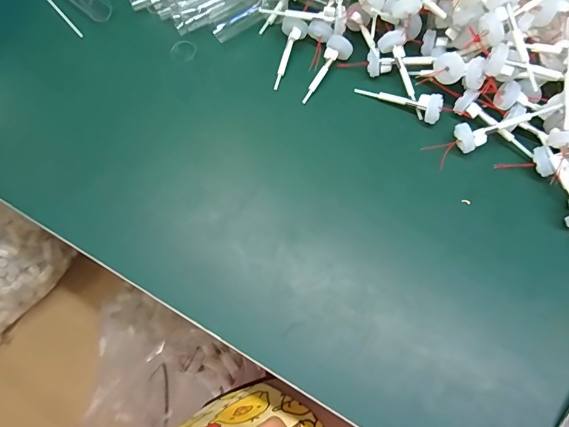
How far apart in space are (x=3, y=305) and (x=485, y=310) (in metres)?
1.084

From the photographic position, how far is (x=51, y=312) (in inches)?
41.84

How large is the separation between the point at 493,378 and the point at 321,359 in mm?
104

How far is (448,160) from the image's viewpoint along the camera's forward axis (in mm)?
275

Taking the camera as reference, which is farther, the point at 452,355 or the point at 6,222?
the point at 6,222

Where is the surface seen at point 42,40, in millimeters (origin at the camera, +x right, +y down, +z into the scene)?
(-210, -151, 359)

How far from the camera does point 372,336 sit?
24.2cm

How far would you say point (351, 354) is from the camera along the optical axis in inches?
9.46

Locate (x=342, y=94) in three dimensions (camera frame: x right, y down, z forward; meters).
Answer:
(0.046, -0.093, 0.303)

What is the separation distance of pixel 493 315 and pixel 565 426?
0.068m

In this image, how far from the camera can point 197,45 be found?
0.334 m

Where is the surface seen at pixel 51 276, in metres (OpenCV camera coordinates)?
(-0.555, 0.150, 0.983)

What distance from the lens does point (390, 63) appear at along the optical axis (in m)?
0.299

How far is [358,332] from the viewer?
244mm

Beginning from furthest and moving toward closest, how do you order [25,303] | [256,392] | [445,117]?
[25,303] > [256,392] > [445,117]

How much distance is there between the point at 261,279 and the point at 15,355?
3.521ft

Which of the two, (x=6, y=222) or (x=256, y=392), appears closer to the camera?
(x=256, y=392)

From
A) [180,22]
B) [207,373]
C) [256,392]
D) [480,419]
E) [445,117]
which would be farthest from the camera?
[207,373]

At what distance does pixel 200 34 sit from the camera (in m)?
0.336

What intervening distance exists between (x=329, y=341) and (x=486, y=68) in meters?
0.212

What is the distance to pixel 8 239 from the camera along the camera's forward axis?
898 mm

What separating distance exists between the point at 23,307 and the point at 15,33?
0.844 metres

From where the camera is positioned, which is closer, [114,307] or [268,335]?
[268,335]
